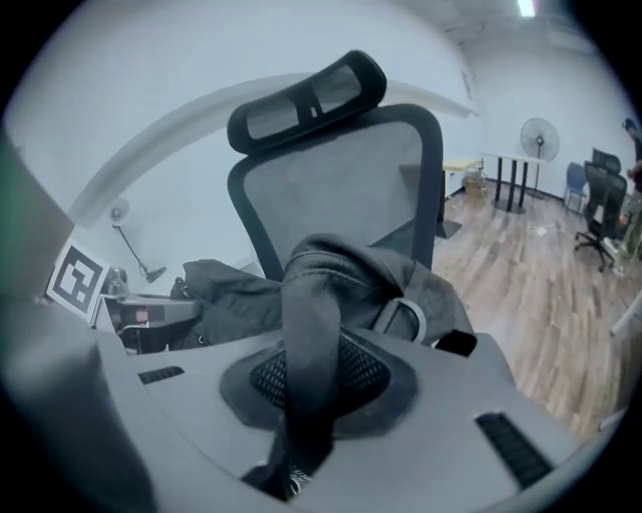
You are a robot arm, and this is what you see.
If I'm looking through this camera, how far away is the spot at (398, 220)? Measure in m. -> 0.301 meters
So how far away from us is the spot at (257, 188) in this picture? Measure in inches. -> 14.3 inches
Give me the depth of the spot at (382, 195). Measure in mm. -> 295 millimeters
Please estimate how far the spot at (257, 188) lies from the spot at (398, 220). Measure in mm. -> 356 millimeters
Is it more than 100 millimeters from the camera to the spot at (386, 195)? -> Yes
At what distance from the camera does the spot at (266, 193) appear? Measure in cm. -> 36.4 centimeters
